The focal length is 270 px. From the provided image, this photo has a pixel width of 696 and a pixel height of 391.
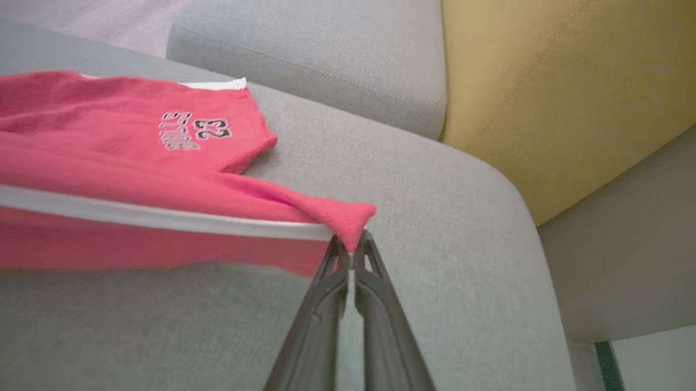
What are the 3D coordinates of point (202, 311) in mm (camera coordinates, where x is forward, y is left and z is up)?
(185, 102, -66)

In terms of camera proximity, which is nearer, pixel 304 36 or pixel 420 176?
pixel 420 176

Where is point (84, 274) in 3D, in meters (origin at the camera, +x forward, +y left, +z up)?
(0.177, 0.181, -0.039)

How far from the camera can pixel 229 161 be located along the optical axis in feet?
0.775

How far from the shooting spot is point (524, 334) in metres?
0.251

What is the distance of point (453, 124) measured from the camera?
0.534 m

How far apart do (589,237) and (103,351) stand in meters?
0.723

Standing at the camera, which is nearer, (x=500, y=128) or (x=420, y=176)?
(x=420, y=176)

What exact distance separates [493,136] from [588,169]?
186 millimetres

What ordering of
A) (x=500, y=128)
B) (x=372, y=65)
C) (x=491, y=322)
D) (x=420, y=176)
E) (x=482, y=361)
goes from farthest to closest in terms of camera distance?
1. (x=372, y=65)
2. (x=500, y=128)
3. (x=420, y=176)
4. (x=491, y=322)
5. (x=482, y=361)

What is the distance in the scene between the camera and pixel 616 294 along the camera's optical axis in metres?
0.460

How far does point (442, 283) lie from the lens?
0.251m

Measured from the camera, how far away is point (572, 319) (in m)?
0.580

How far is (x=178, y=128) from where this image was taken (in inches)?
10.03

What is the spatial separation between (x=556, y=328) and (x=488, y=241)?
0.362ft

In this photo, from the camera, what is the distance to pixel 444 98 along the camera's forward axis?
0.544 metres

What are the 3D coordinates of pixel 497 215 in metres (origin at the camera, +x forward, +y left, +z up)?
(0.335, -0.186, 0.002)

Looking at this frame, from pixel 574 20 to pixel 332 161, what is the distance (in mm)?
360

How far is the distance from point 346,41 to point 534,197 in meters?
0.488

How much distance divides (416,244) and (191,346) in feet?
0.665

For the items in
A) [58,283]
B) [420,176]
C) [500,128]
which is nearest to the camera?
[58,283]

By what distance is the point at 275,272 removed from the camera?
0.692 feet
